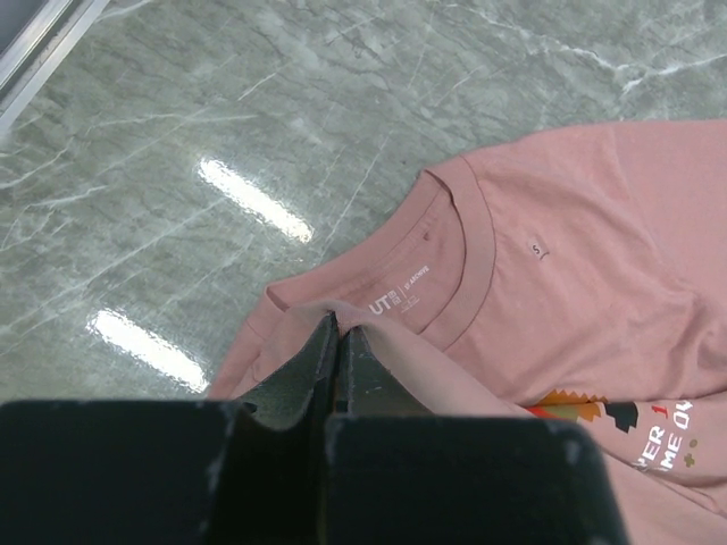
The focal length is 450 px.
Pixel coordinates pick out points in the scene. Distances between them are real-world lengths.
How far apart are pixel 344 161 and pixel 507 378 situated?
194 mm

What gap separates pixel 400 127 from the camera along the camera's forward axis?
0.310 meters

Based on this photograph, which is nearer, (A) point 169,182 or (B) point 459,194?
(A) point 169,182

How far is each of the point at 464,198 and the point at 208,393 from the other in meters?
0.217

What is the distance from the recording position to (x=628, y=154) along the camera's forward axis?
0.350 m

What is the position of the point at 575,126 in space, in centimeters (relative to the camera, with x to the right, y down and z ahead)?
(16.4, -11.4, 33.9)

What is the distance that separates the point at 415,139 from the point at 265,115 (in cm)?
10.4

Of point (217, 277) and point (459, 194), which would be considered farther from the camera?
point (459, 194)

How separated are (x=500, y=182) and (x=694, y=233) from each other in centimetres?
18.3

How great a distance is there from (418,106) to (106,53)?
201 mm

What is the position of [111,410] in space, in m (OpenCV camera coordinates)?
(-0.019, 0.010, 0.034)

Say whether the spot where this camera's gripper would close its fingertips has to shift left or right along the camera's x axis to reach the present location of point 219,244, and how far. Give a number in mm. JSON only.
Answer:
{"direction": "left", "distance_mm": 85}

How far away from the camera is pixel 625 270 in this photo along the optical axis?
341 millimetres

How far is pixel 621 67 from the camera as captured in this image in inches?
13.80

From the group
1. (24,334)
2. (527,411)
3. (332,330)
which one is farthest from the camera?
(527,411)

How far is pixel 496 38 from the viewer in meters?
0.325

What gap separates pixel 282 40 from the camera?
29.0 cm

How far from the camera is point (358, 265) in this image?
29.9cm

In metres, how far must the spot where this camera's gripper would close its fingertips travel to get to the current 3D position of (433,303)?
0.174

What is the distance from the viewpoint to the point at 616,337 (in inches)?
13.48

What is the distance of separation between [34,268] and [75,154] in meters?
0.072

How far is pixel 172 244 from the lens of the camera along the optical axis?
0.279m

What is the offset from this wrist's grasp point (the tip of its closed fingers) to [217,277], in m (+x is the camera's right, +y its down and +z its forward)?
(-0.087, -0.016, 0.136)

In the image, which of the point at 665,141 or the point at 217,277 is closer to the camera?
the point at 217,277

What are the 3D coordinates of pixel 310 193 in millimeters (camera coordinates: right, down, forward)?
(-34, -55, 298)

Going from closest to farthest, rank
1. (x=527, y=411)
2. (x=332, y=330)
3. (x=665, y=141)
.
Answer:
(x=332, y=330), (x=527, y=411), (x=665, y=141)

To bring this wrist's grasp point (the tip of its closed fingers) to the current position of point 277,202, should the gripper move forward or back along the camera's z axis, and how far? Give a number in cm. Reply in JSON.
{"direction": "forward", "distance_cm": 14.4}
